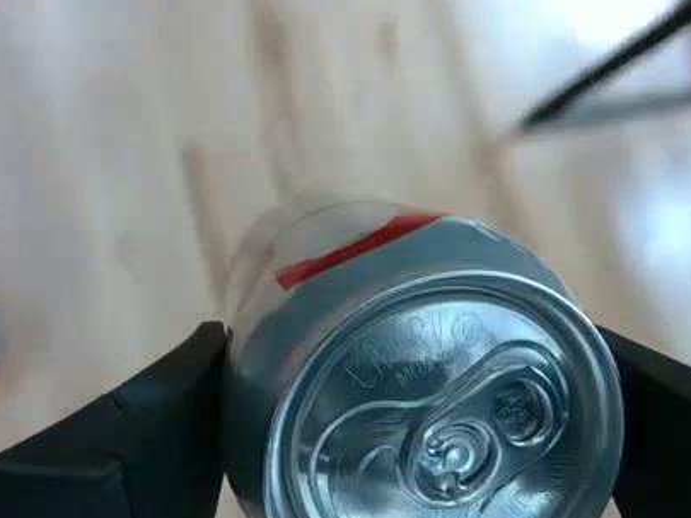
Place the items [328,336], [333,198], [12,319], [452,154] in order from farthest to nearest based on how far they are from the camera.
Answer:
[452,154]
[333,198]
[12,319]
[328,336]

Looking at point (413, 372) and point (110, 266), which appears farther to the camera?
point (110, 266)

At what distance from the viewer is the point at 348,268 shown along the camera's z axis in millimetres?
79

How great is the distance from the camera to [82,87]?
0.866ft

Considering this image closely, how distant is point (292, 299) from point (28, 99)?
23.5 cm

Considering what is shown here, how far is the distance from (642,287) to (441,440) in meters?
0.320

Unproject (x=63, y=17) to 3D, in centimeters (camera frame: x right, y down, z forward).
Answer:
(-13.3, -11.4, 26.7)

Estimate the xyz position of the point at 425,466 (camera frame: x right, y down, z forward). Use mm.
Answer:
(12, 30, 78)

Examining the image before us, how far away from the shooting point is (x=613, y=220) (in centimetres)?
34.7

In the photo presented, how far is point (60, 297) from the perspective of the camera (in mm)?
246

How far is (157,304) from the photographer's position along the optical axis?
257 millimetres

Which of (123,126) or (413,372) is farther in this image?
(123,126)

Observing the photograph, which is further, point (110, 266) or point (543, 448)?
point (110, 266)

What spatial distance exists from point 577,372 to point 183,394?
5.7cm

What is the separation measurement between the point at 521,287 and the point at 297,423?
36 mm

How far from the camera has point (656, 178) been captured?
36.4 centimetres

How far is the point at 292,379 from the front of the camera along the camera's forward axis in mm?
73

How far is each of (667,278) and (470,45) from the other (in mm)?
198

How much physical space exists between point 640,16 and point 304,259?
1.348 ft

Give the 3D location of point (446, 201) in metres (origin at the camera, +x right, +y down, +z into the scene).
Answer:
(0.057, -0.032, 0.313)

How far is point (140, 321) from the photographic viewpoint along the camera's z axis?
0.254 m

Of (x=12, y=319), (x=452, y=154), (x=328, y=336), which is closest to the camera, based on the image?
(x=328, y=336)

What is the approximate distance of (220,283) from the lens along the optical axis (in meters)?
0.267
